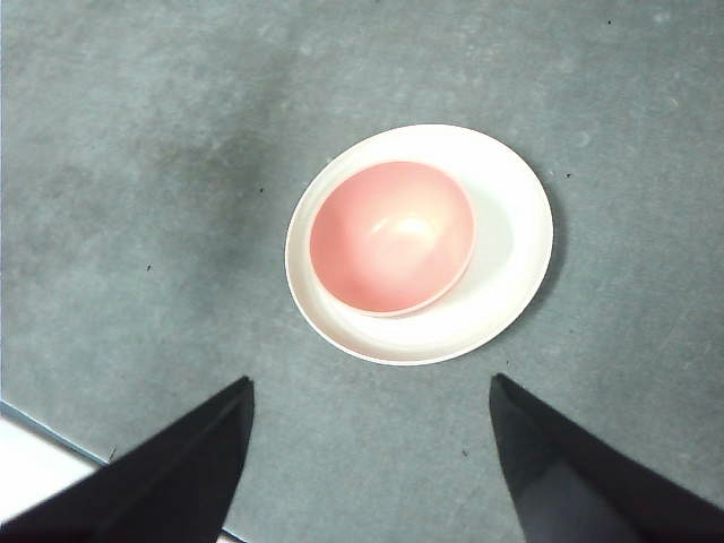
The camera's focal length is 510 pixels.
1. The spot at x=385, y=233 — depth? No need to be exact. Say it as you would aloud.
Forty-two centimetres.
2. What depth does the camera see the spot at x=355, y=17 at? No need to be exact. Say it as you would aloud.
Fifty-three centimetres.
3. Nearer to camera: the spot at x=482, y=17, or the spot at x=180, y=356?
The spot at x=180, y=356.
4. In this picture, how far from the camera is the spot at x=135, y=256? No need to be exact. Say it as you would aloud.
Forty-seven centimetres.
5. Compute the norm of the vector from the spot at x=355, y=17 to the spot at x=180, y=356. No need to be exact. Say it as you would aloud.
Thirty-eight centimetres.
